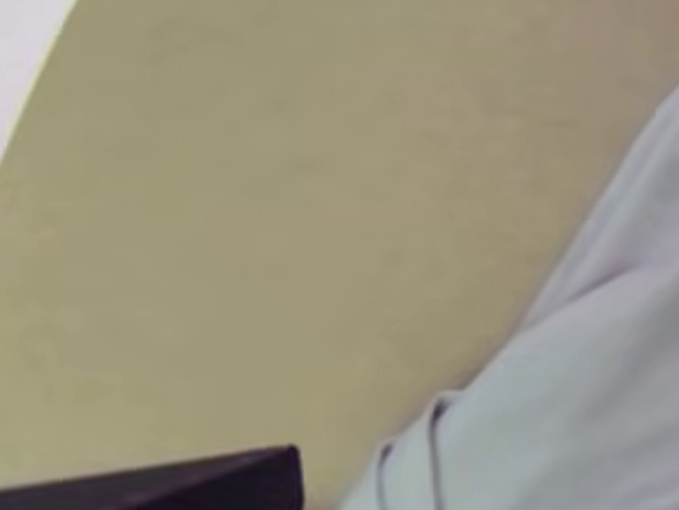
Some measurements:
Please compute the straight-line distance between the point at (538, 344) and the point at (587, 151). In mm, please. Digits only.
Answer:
130
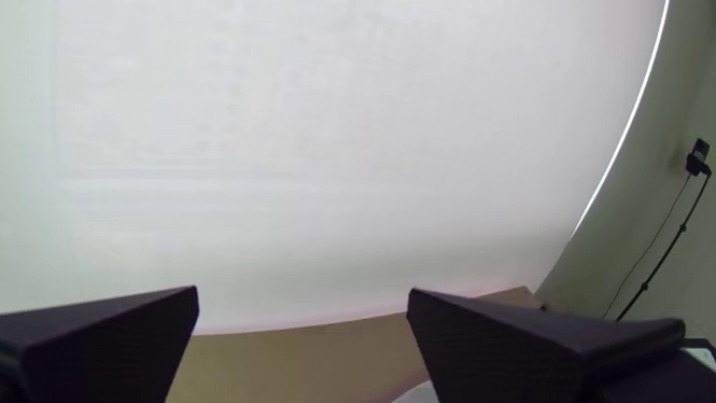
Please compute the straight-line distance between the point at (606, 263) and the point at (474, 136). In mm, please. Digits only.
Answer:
1436
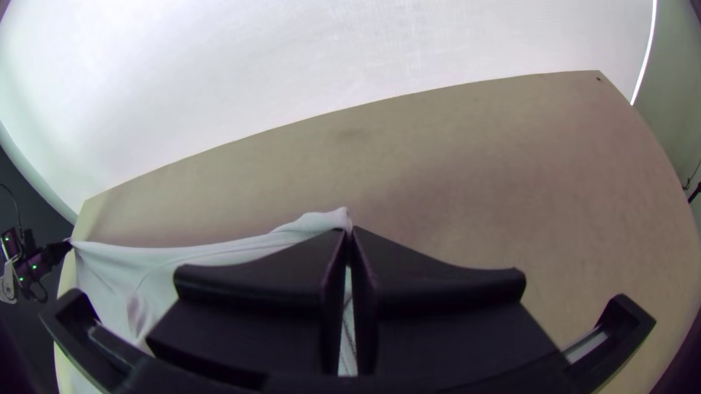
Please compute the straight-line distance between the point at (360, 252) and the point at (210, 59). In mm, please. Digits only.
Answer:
253
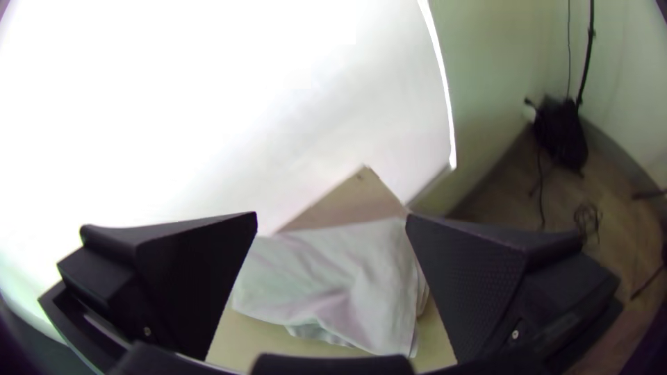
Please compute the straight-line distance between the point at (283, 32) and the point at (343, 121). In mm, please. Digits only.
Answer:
184
